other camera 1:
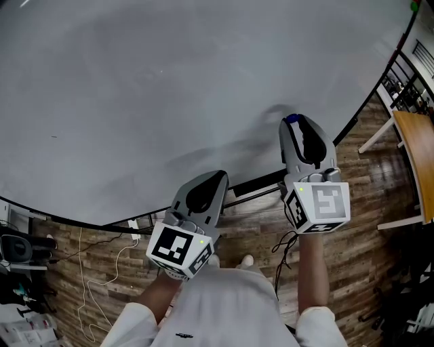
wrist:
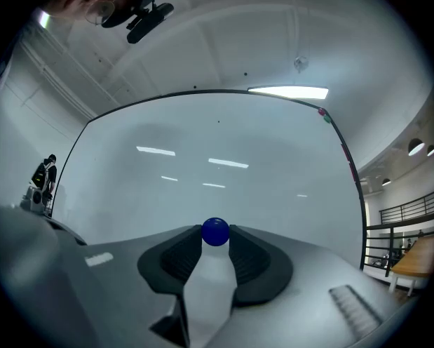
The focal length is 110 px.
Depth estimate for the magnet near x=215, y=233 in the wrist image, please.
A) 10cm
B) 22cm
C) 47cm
A

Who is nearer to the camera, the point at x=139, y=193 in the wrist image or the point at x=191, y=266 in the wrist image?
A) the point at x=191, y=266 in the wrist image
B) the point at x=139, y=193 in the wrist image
A

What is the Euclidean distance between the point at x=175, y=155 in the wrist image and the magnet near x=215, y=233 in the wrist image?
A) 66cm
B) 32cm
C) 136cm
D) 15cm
D

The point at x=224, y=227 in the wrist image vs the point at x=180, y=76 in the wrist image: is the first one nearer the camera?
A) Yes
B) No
A

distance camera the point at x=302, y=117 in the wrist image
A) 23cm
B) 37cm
A

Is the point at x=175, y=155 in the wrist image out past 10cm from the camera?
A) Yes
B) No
A

